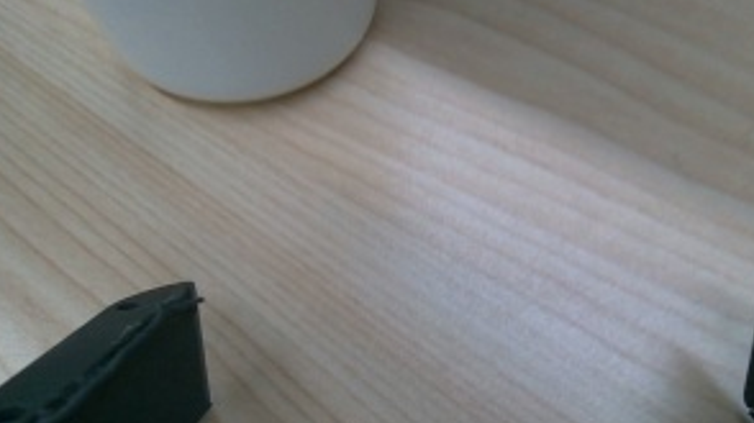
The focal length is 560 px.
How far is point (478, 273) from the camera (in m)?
0.11
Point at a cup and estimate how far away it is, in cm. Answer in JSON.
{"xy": [234, 21], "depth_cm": 10.8}
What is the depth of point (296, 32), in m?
0.12
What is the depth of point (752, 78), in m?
0.14
